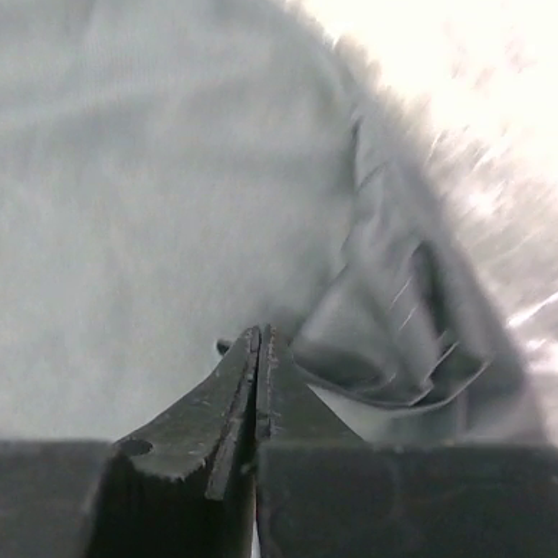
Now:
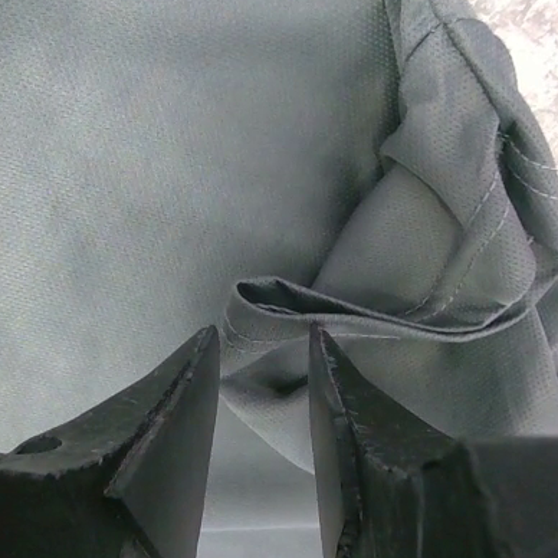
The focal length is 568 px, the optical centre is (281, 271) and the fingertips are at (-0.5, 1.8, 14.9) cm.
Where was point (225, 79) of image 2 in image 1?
[236, 186]
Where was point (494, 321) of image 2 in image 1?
[419, 401]
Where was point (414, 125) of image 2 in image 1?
[356, 237]
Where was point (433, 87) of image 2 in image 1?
[373, 210]
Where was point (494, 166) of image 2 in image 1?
[406, 274]
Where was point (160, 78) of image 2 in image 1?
[191, 180]
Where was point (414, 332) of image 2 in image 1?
[355, 401]
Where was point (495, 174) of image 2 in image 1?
[406, 281]
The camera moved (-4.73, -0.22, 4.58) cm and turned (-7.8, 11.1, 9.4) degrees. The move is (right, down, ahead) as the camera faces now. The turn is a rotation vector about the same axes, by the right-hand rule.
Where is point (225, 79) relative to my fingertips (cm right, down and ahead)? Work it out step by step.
Match in image 1: (236, 186)
Lens distortion: small
Without the rotation = (236, 186) rotated by (7.8, -11.1, -9.4) degrees = (98, 119)
Disparity in x = 98 - 225 = -127 px
Pixels from centre = 98 - 281 = -183 px
Depth = (focal length * move right - pixels from centre * move ahead) / disparity = (568 * (-4.73) - (-183) * 4.58) / (-127) = (-2686.64 - (-838.14)) / (-127) = -1848.5 / (-127) = 14.6 cm
Right of the camera = (x - centre x) * depth / focal length = (225 - 281) * 14.6 / 568 = -1.4 cm
Down from the camera = (y - centre y) * depth / focal length = (79 - 271) * 14.6 / 568 = -4.9 cm
From the fingertips = (right, down, depth) - fingertips = (-1.4, -4.9, 14.6) - (-0.5, 1.8, 14.9) = (-0.9, -6.7, -0.3) cm
Between the fingers? no
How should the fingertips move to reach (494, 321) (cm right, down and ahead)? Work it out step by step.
Match in image 1: (419, 401)
Lens distortion: small
Without the rotation = (419, 401) rotated by (7.8, -11.1, -9.4) degrees = (317, 305)
Disparity in x = 317 - 494 = -177 px
Pixels from centre = 317 - 281 = 36 px
Depth = (focal length * move right - pixels from centre * move ahead) / disparity = (568 * (-4.73) - 36 * 4.58) / (-177) = (-2686.64 - 164.88) / (-177) = -2851.52 / (-177) = 16.1 cm
Right of the camera = (x - centre x) * depth / focal length = (494 - 281) * 16.1 / 568 = 6.0 cm
Down from the camera = (y - centre y) * depth / focal length = (321 - 271) * 16.1 / 568 = 1.4 cm
From the fingertips = (right, down, depth) - fingertips = (6.0, 1.4, 16.1) - (-0.5, 1.8, 14.9) = (6.5, -0.4, 1.2) cm
Between the fingers? no
